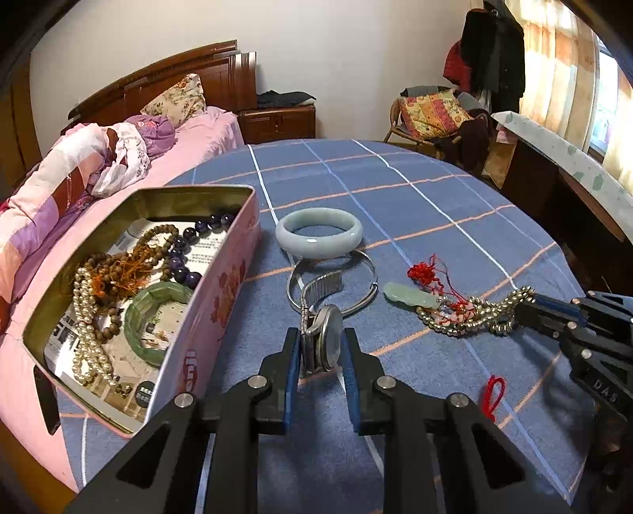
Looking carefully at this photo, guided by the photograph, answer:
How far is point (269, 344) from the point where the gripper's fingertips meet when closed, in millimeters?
35

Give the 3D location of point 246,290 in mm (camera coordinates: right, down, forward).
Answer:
(-53, 13, 175)

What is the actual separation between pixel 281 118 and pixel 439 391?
1.72 meters

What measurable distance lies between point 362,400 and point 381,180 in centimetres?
28.0

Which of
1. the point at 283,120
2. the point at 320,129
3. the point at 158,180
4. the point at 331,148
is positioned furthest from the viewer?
the point at 320,129

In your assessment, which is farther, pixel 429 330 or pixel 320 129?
pixel 320 129

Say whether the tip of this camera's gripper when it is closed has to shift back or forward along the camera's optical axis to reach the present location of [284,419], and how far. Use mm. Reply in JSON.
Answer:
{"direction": "back", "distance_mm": 66}

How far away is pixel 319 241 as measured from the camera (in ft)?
0.56

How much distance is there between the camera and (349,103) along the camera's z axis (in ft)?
5.53

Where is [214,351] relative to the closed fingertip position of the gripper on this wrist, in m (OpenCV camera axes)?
(-0.062, 0.012, 0.001)

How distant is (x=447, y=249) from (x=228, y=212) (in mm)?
207

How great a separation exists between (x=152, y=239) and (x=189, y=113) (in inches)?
59.39

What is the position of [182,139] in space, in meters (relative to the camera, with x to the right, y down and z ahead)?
(-0.723, -0.711, 1.006)

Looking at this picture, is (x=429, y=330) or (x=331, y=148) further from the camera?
(x=331, y=148)

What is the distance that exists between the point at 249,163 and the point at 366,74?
6.400ft

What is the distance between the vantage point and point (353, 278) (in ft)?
0.60

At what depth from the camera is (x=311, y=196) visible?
26.2 centimetres

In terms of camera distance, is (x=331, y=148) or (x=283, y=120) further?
(x=283, y=120)

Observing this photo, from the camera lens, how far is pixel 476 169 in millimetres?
1741

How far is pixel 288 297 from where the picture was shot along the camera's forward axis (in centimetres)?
16.6

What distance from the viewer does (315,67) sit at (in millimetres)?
1416

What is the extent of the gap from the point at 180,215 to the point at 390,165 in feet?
0.94

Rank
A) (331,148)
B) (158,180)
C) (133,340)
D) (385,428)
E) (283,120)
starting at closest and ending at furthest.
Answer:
(385,428) → (133,340) → (331,148) → (158,180) → (283,120)

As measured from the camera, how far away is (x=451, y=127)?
104.3 centimetres

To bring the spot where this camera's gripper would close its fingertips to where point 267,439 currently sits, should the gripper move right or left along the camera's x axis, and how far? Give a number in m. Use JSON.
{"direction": "left", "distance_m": 0.027}

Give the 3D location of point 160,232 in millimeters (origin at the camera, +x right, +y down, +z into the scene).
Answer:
(-163, -42, 210)

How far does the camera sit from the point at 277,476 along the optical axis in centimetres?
8.9
